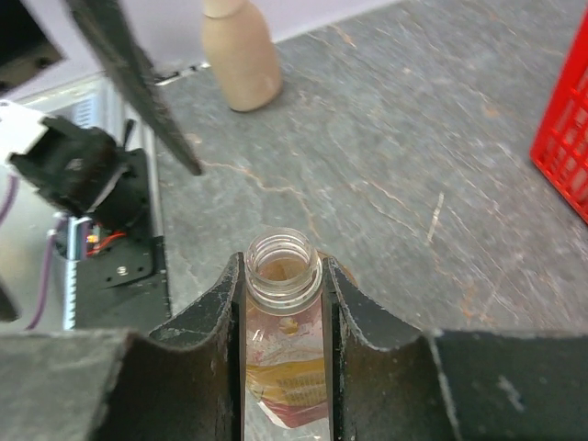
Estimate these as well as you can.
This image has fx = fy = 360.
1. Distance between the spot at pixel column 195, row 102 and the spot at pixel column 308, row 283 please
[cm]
Somewhere around 49.1 cm.
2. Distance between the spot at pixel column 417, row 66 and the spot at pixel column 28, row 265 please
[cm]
Somewhere around 58.7 cm.
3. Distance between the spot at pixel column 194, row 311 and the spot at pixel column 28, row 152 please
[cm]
Somewhere around 34.1 cm.
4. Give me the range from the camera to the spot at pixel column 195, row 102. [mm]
The depth is 547 mm.
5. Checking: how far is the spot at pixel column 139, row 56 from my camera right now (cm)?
Somewhere near 13.9 cm.
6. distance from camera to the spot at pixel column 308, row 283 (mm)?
128 mm.
